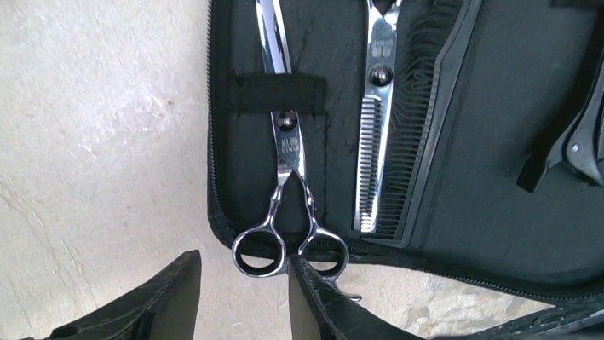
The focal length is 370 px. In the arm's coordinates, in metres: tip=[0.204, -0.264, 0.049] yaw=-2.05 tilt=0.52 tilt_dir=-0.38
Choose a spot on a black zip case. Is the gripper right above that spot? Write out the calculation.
Black zip case: at (497, 65)
Where the gripper would land: (249, 230)
Error right in the picture ≈ 0.099 m
Error up in the picture ≈ 0.077 m
Picture right, in the arm's axes = (cos(yaw), sin(yaw)) = (cos(-2.05), sin(-2.05)) = (-0.461, -0.887)
Picture up, in the arm's axes = (-sin(yaw), cos(yaw)) = (0.887, -0.461)
Move = error right · picture right + error up · picture up = 0.099 · (-0.461, -0.887) + 0.077 · (0.887, -0.461) = (0.023, -0.123) m
Target = tip + move = (0.204, -0.264) + (0.023, -0.123) = (0.227, -0.387) m
Distance to move = √(0.023² + (-0.123)²) = 0.125 m
Lined up (within 0.02 m)? 0.125 ≥ 0.02, so no
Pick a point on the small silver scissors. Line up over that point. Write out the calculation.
Small silver scissors: at (276, 56)
Where the gripper would land: (249, 230)
Error right in the picture ≈ 0.011 m
Error up in the picture ≈ 0.078 m
Picture right, in the arm's axes = (cos(yaw), sin(yaw)) = (cos(-2.05), sin(-2.05)) = (-0.461, -0.887)
Picture up, in the arm's axes = (-sin(yaw), cos(yaw)) = (0.887, -0.461)
Move = error right · picture right + error up · picture up = 0.011 · (-0.461, -0.887) + 0.078 · (0.887, -0.461) = (0.064, -0.046) m
Target = tip + move = (0.204, -0.264) + (0.064, -0.046) = (0.268, -0.310) m
Distance to move = √(0.064² + (-0.046)²) = 0.079 m
Lined up before moving (within 0.02 m)? 0.079 ≥ 0.02, so no
